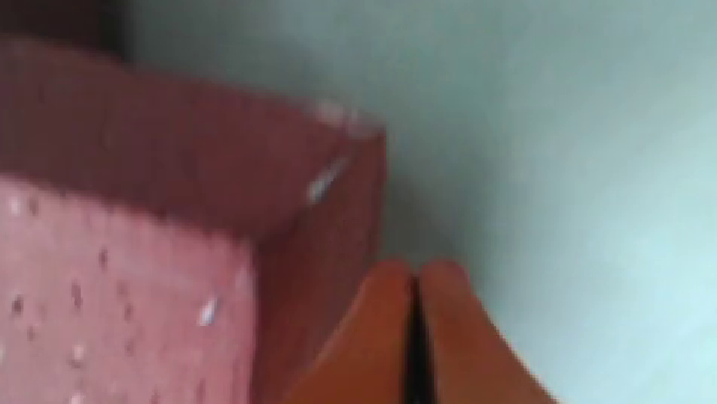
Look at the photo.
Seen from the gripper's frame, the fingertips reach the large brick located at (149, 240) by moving 0.040 m to the left, 0.017 m up and 0.004 m back.
